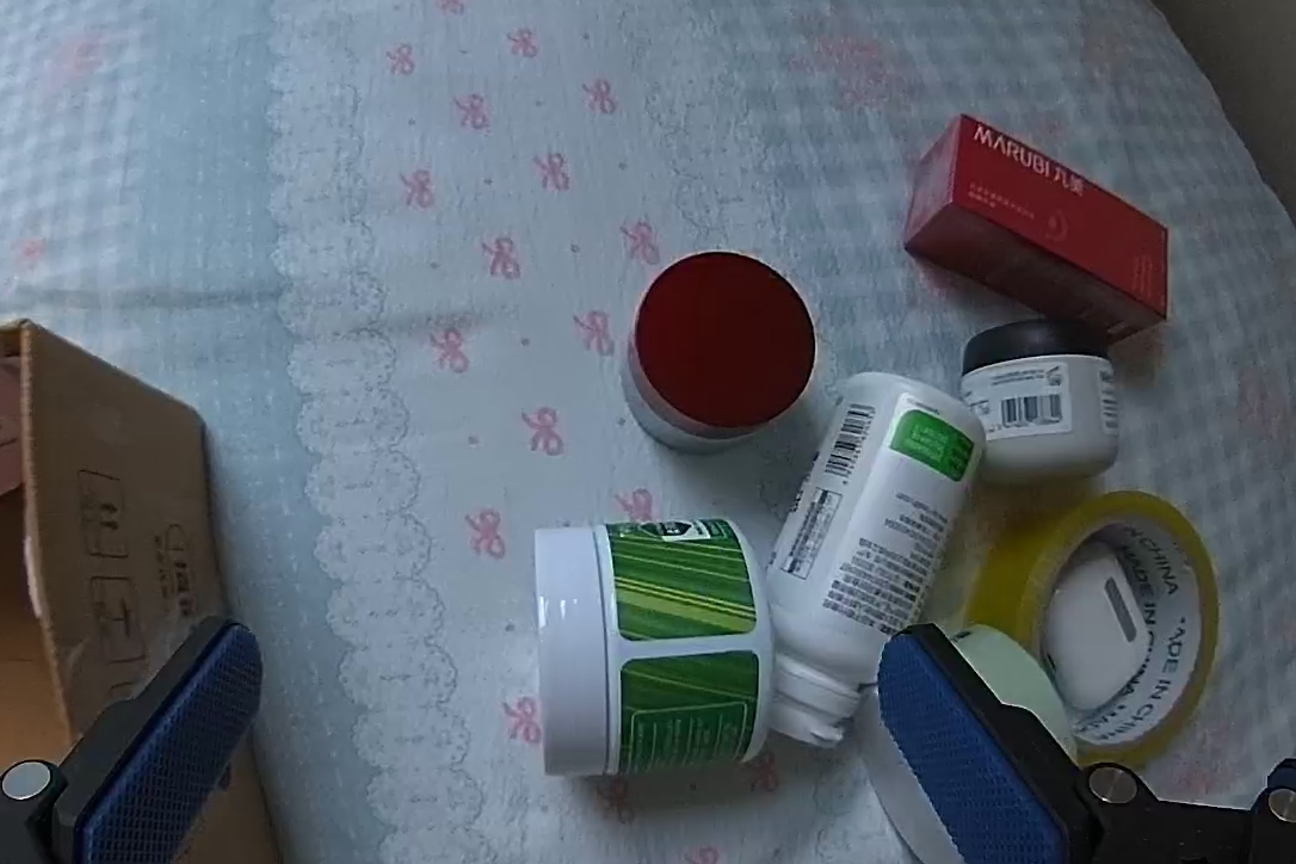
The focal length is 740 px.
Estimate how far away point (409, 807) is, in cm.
20.8
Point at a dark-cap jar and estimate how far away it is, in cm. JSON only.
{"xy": [1040, 399], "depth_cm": 18.7}
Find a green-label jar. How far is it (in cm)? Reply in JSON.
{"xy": [658, 643], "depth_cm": 16.0}
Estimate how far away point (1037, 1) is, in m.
0.27
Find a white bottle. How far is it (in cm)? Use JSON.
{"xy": [884, 548], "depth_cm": 18.2}
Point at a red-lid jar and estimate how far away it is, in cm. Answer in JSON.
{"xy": [723, 351], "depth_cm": 20.0}
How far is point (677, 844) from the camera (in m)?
0.20
